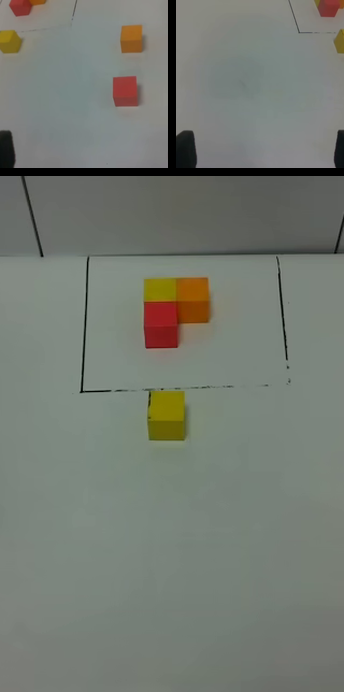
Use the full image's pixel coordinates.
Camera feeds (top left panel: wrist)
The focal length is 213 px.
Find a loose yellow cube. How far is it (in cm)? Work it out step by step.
Pixel: (8, 41)
Edge pixels: (8, 30), (8, 53)
Span in the image = 53 − 30 = 23 px
Physical span ≈ 5.5 cm
Depth = focal length × physical span / span in the image = 213 × 5.5 / 23 = 50.9 cm
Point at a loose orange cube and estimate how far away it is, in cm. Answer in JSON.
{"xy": [131, 39], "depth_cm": 41.3}
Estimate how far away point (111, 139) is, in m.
0.359
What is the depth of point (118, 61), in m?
0.442
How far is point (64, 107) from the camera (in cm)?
41.1
